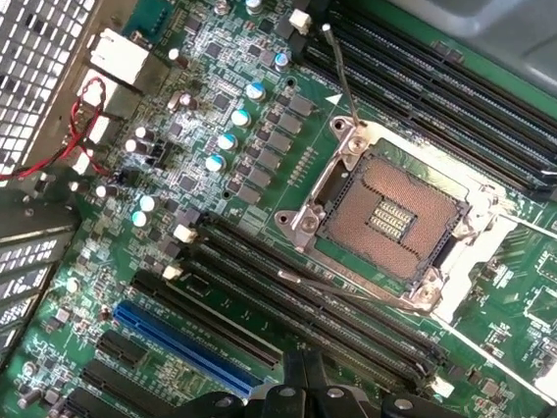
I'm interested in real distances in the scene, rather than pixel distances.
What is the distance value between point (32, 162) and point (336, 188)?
14.9 cm

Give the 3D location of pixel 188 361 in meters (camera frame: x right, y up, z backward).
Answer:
(-0.048, -0.082, -0.205)

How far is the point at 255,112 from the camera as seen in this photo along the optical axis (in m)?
0.201

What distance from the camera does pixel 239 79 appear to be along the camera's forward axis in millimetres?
200

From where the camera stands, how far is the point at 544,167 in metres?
0.187

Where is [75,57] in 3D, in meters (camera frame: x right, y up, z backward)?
(-0.090, 0.067, -0.169)

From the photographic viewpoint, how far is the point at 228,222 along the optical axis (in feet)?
0.671

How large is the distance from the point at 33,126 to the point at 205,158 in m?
0.080

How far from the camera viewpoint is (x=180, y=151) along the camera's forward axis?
20.5 cm

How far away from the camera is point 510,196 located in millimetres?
196

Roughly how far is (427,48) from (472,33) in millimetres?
20

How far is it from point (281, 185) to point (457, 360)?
13.1 centimetres

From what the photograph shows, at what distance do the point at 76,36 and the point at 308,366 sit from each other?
16.4 cm

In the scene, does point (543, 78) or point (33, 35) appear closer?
point (33, 35)

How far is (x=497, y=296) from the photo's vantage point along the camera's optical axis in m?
0.200

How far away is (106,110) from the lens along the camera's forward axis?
7.06 inches

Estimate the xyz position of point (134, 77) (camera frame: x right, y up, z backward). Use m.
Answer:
(-0.065, 0.060, -0.174)

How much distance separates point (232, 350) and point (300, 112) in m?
0.133

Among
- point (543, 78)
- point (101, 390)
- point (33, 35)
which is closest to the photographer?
point (33, 35)

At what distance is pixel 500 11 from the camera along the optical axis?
159 mm

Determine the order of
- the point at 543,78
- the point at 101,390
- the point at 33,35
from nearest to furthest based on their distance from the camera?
the point at 33,35, the point at 543,78, the point at 101,390

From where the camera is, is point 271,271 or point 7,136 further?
point 271,271

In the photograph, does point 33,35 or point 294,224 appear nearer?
point 33,35
